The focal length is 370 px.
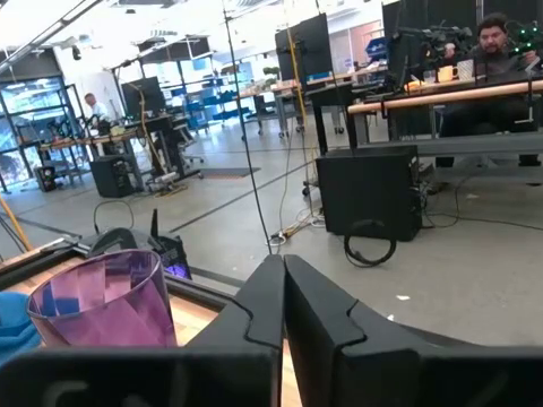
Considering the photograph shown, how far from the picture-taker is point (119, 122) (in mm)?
4650

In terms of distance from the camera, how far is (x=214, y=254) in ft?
8.719

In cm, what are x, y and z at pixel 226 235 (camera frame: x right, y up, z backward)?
(-36.4, -26.1, -295.1)

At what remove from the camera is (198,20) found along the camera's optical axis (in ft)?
17.527

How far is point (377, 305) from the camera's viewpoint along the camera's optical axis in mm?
1859

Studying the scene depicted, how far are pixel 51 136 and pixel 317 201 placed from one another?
4317 millimetres

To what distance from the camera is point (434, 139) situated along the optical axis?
253.1 cm

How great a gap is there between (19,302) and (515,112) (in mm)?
2748

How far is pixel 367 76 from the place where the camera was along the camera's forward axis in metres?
3.632

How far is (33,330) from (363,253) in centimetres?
211.8

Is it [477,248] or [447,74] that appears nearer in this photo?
[477,248]

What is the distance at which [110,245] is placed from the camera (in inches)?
28.54

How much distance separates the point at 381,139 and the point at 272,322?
10.647 feet

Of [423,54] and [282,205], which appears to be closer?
[423,54]

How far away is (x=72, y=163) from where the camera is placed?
5.483 metres

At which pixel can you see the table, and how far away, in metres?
(503, 86), 2.210 metres

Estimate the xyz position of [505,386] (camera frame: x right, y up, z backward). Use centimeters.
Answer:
(2.4, -1.8, -3.8)
